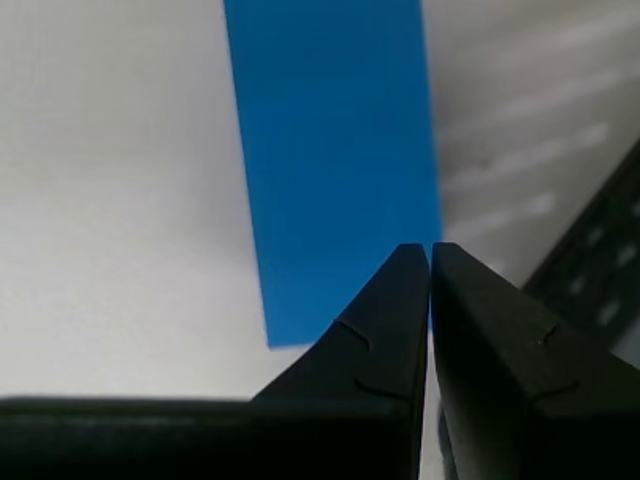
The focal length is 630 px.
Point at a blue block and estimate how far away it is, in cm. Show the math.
Pixel: (327, 34)
Edge pixels: (245, 158), (433, 136)
Apparent span = √((433 - 245)² + (158 - 136)²) = 189 px
True span ≈ 3.9 cm
Distance = focal length × true span / apparent span = 630 × 3.9 / 189 = 13.0 cm
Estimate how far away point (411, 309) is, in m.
0.076
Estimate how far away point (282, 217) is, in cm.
12.7
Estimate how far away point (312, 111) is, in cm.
12.6
